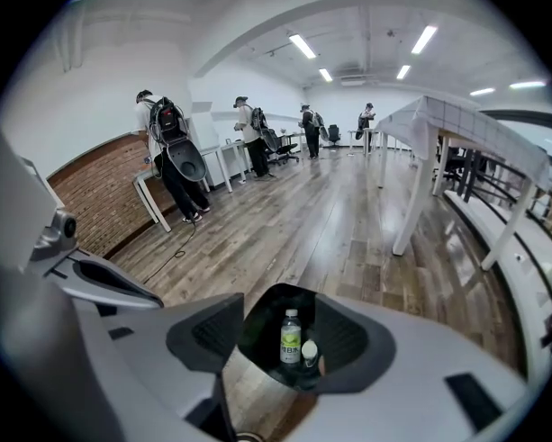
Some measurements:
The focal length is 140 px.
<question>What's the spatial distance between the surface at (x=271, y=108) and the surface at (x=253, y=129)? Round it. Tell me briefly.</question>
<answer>2.1 meters or so.</answer>
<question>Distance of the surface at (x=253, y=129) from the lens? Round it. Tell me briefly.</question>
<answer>Roughly 2.1 meters from the viewpoint.</answer>
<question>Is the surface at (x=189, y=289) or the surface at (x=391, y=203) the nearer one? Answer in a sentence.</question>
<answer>The surface at (x=189, y=289) is closer.</answer>
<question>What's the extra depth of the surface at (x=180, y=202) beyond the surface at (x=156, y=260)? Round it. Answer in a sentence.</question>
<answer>It's 0.3 meters deeper.</answer>
